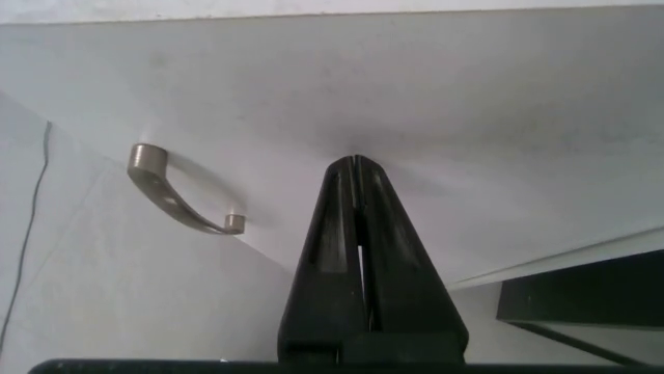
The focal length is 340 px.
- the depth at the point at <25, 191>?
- 110 centimetres.
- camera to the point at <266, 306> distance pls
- 89 centimetres.
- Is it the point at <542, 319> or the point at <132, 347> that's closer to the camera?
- The point at <542, 319>.
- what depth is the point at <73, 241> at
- 101 centimetres.
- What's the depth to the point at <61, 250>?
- 101 centimetres.
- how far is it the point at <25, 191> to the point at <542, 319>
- 147 centimetres.
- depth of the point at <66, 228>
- 103 centimetres.
